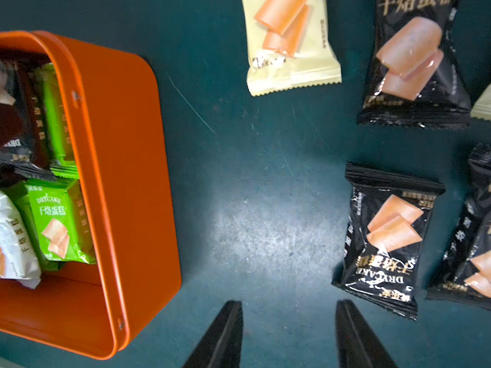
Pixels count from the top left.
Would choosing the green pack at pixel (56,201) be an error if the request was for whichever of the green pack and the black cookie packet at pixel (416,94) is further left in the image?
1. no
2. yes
1.
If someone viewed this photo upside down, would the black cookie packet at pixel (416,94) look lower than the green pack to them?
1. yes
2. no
1.
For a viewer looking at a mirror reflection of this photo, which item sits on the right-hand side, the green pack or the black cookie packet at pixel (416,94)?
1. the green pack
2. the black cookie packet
1.
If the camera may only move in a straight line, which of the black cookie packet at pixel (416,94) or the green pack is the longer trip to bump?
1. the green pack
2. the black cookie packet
1.
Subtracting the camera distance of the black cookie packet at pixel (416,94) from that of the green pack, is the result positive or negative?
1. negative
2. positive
2.
